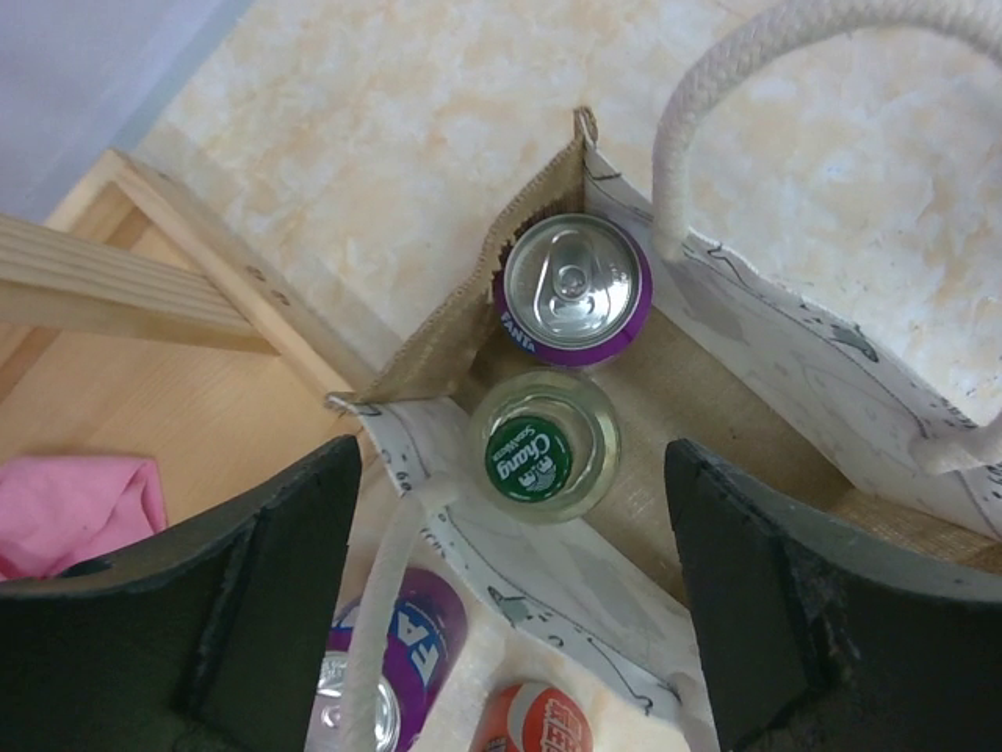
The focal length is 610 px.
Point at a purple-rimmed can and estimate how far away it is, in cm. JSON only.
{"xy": [572, 289], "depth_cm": 24.1}
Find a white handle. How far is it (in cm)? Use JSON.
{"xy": [794, 24], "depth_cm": 11.8}
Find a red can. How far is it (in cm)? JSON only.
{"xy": [526, 719], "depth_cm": 30.9}
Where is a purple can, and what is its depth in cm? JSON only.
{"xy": [426, 635], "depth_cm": 28.7}
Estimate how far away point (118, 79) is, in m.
0.394
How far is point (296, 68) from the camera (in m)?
0.385
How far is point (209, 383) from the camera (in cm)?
38.0
